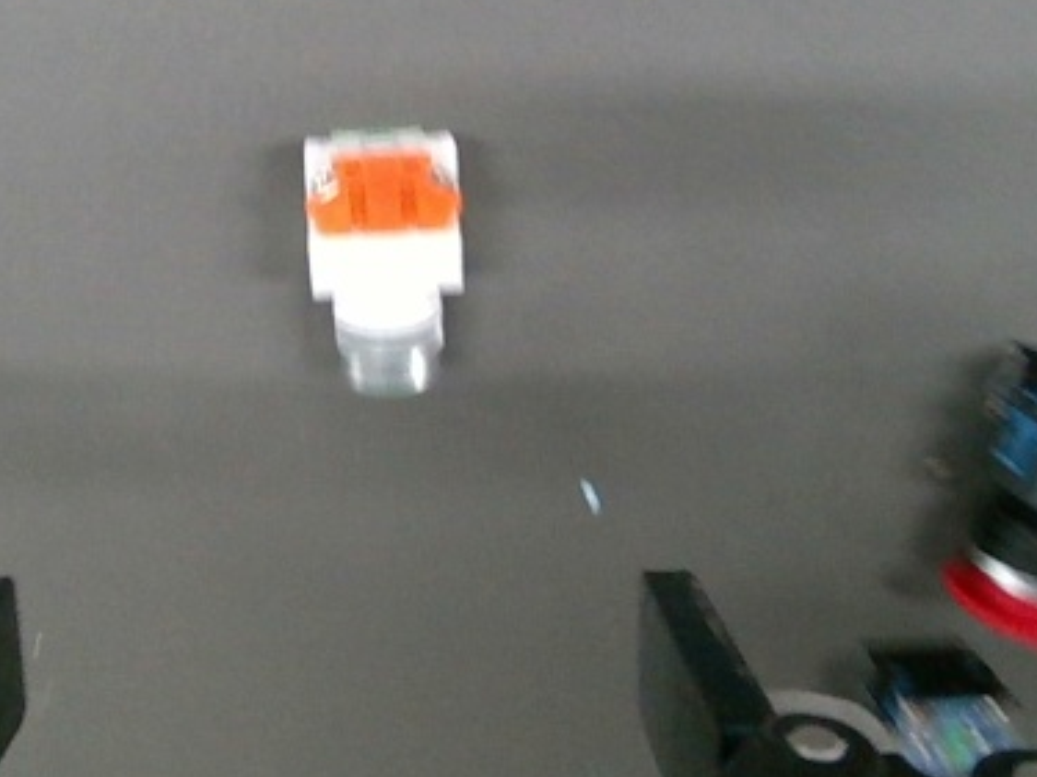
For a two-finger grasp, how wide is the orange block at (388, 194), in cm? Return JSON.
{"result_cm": 1.8}
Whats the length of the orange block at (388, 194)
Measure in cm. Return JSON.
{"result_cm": 3.2}
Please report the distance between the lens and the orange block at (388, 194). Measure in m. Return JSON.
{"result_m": 0.251}
